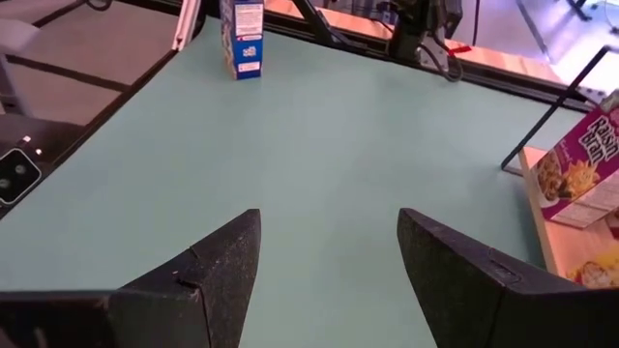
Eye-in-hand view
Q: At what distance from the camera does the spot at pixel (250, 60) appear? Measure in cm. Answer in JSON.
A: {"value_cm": 47.0}
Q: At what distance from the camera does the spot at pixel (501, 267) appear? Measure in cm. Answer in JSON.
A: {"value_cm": 6.5}
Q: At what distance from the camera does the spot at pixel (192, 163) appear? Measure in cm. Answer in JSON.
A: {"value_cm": 37.1}
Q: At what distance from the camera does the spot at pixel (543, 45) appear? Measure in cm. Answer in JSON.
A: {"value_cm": 272.5}
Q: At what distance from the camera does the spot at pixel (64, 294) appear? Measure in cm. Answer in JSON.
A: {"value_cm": 3.6}
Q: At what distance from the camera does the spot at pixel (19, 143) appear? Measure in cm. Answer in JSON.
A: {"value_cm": 30.3}
